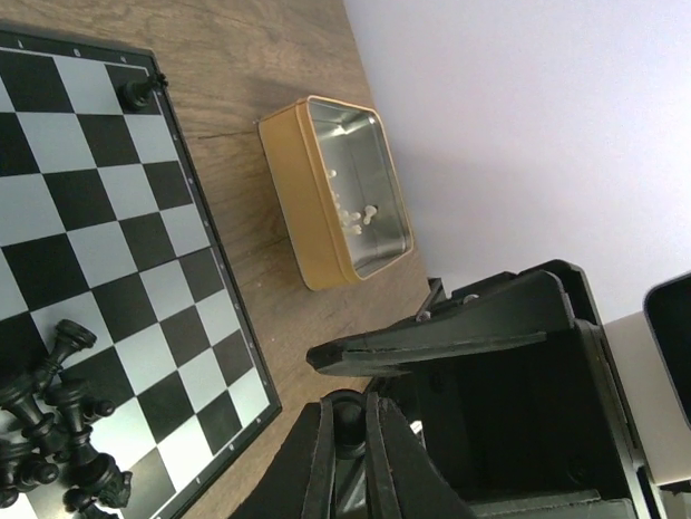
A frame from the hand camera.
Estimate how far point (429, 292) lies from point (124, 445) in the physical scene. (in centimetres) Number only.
59.2
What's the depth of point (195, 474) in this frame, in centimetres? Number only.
26.5
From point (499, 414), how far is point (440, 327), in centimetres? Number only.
5.6
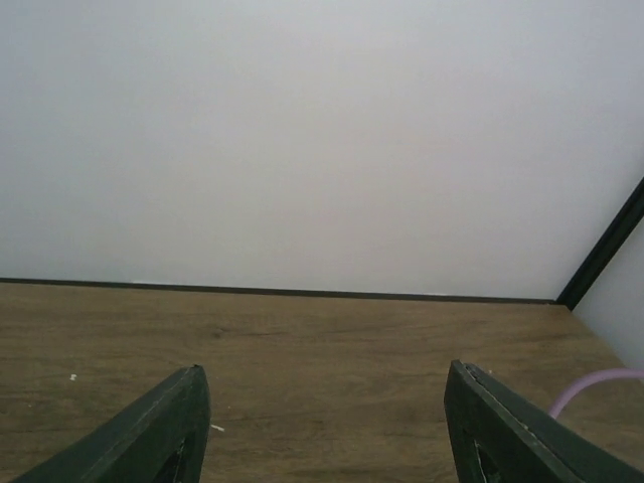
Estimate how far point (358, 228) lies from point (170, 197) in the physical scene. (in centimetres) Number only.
30.4
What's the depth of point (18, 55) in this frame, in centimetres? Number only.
44.2
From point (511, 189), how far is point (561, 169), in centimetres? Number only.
9.8
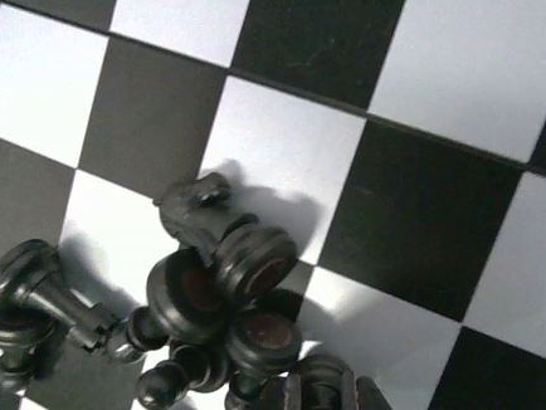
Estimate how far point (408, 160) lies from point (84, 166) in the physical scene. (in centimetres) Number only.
7.6
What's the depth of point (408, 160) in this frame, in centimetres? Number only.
9.5
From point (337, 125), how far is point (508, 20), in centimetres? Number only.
3.7
